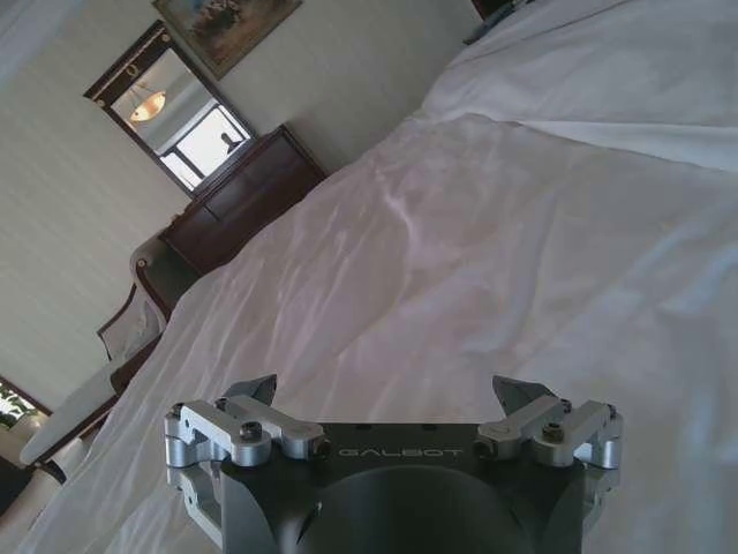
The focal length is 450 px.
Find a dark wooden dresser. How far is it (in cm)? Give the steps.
Pixel: (272, 176)
Opposite edges: (182, 255), (303, 148)
Size in pixels = √((303 − 182)² + (255 − 148)²) = 162 px
Physical size ≈ 109.6 cm
Depth = focal length × physical size ÷ size in pixels = 450 × 109.6 ÷ 162 = 304.4 cm
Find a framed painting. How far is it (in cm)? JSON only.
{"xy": [221, 29], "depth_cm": 299.8}
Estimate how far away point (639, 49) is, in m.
0.483
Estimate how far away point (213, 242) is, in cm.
306.0
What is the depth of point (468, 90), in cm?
93.4
